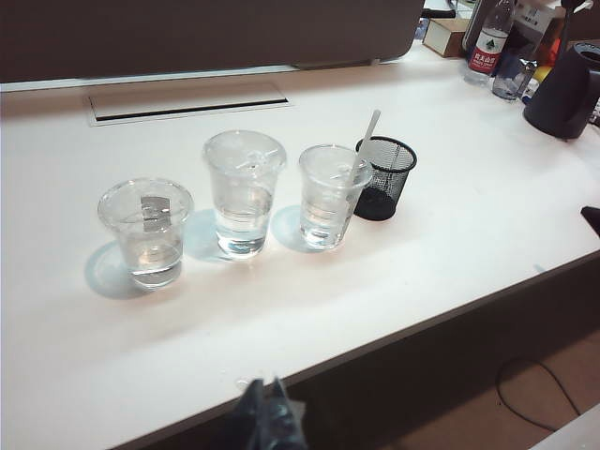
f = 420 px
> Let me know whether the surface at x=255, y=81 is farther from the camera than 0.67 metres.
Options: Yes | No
Yes
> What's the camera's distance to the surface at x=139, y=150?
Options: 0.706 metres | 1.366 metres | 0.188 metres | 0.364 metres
0.706 metres
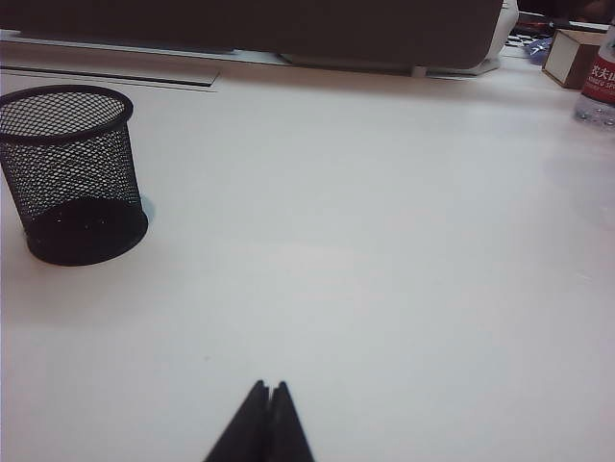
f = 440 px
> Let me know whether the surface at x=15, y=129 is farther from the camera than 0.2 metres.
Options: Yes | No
Yes
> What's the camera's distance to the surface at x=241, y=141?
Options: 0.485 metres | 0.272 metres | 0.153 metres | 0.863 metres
0.485 metres
